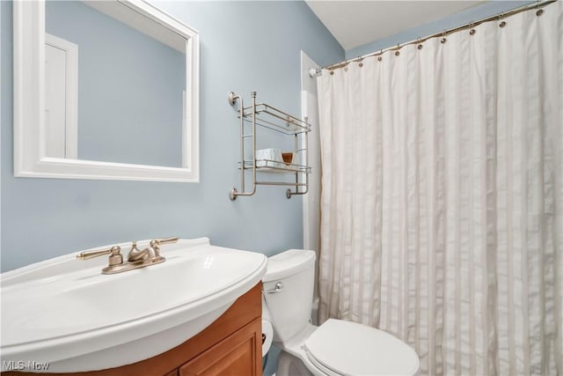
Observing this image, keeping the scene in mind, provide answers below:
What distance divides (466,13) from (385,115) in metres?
1.14

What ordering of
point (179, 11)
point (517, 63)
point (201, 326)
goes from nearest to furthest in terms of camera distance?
point (201, 326), point (179, 11), point (517, 63)

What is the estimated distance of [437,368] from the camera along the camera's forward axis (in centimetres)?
140

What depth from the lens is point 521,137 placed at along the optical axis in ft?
4.06

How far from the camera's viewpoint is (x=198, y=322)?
0.54 m

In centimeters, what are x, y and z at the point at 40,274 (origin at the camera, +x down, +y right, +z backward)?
(21, -59, -63)

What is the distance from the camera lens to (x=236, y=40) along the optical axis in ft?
4.03

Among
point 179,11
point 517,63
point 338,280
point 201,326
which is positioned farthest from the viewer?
point 338,280

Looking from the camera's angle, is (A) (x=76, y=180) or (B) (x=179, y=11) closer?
(A) (x=76, y=180)

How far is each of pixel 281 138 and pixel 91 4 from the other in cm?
100

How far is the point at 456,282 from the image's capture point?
4.49 ft

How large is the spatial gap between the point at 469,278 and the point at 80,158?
1750 mm

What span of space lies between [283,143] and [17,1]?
1167 mm

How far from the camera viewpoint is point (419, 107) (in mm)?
1489

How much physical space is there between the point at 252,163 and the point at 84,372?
944 mm

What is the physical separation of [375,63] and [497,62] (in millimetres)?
610

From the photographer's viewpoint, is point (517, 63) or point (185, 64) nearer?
point (185, 64)

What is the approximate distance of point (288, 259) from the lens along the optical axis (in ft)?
4.40

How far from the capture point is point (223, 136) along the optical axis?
1150mm

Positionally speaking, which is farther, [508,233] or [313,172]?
[313,172]

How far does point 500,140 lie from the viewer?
4.23 feet

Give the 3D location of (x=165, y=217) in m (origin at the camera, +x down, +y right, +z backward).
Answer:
(0.11, -0.42, -0.93)

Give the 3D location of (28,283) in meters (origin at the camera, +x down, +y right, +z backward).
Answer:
(0.23, -0.59, -0.61)
